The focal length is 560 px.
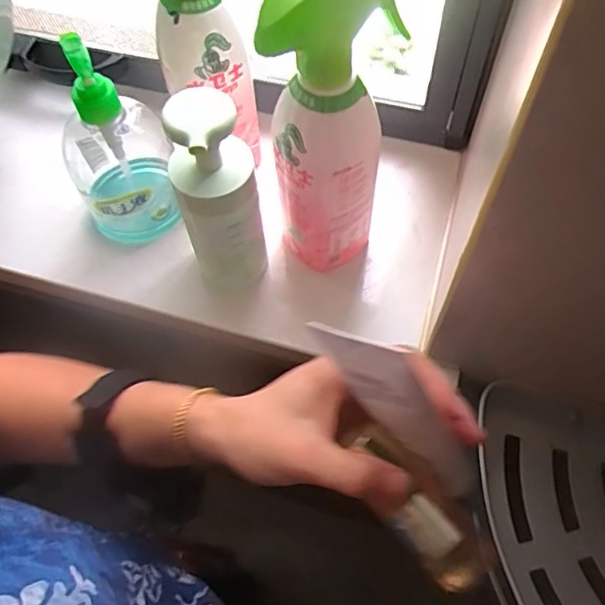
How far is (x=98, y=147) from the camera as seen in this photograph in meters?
0.47

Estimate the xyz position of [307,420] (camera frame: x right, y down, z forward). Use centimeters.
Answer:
(0.3, 5.9, 28.6)

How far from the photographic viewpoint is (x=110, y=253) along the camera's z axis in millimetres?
479

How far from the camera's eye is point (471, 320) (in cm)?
36.3

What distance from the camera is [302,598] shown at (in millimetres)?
1217

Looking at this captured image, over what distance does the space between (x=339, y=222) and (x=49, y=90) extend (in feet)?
1.17

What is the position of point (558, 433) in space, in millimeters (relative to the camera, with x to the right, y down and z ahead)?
(204, 104, 447)

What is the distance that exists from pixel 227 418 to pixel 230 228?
0.468ft

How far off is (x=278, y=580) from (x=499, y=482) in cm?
96.9

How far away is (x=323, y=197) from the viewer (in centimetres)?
38.0

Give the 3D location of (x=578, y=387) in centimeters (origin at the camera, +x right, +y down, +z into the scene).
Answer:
(19.1, 5.8, 38.4)

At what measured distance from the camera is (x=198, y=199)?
36.2 centimetres

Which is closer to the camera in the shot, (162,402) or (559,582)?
(162,402)

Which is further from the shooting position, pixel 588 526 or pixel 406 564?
pixel 406 564

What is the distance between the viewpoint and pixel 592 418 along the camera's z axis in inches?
17.82

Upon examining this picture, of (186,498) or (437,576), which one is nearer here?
(437,576)

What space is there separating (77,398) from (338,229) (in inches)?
8.24

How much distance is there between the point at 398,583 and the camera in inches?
47.29

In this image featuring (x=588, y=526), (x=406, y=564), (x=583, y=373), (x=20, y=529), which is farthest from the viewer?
(x=406, y=564)

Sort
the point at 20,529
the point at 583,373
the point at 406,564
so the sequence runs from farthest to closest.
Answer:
the point at 406,564 > the point at 583,373 > the point at 20,529

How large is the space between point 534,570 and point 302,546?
0.95 m

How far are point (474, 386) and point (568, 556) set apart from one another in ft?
0.44

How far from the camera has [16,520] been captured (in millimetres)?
277
